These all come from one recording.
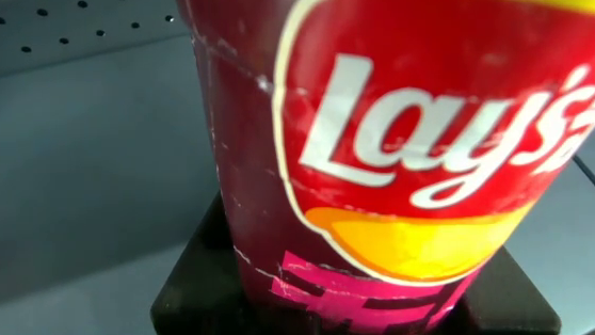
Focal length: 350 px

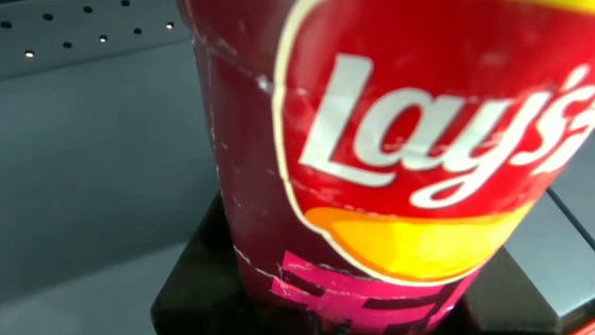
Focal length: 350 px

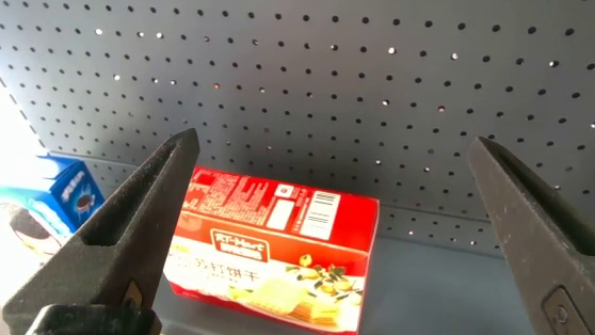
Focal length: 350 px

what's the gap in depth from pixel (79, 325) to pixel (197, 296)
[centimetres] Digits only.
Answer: 31.3
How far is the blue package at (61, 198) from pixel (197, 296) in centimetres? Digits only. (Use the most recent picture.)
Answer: 16.7
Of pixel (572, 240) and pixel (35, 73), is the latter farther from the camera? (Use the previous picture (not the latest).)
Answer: Yes
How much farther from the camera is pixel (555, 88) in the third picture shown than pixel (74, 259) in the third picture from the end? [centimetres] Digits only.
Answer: 8.2
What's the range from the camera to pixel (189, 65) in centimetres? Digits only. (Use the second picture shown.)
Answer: 27.1
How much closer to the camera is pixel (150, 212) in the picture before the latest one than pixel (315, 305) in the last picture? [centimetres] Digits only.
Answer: 9.8
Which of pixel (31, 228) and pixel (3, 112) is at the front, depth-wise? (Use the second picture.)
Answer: pixel (31, 228)
